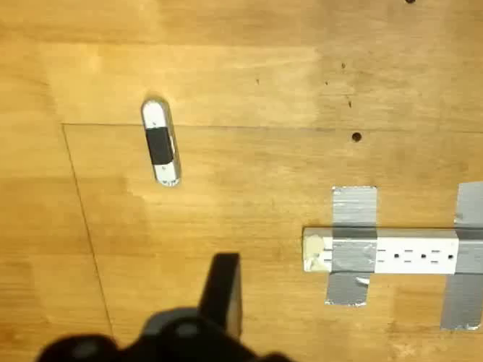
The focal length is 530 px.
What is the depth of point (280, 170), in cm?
56.3
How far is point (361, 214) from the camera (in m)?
0.579
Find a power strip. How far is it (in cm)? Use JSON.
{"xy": [418, 251], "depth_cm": 56.7}
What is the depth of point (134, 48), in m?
0.516
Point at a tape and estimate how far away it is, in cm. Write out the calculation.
Position in the image: (353, 197)
Endpoints: (332, 244), (376, 247)
Size in pixels = sqrt((376 - 332)^2 + (247 - 244)^2) = 44 px
Physical size: about 4.6 cm
Distance = focal length * physical size / size in pixels = 530 * 4.6 / 44 = 55.4 cm
